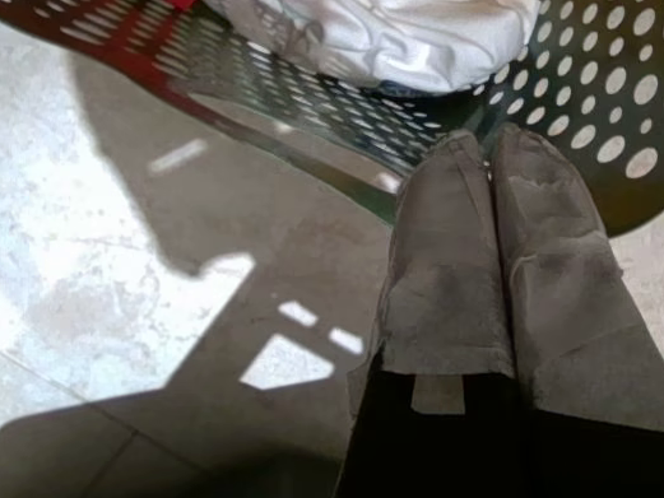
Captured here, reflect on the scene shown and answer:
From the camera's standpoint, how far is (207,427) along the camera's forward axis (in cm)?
71.3

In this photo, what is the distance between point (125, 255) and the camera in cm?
68.7

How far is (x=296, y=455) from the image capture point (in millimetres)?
729

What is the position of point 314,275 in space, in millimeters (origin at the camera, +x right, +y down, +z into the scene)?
(-14, 21, 710)

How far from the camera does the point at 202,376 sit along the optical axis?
27.86 inches

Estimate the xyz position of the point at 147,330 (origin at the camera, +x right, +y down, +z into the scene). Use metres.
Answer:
(-0.149, 0.065, 0.695)

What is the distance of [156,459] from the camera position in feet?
2.34

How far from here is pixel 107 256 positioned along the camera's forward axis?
27.00 inches

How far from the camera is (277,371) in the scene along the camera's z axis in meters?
0.71

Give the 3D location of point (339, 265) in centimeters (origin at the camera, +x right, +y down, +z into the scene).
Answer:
(0.8, 1.3, 71.3)

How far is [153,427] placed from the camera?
0.71 meters

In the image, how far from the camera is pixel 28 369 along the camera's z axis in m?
0.69
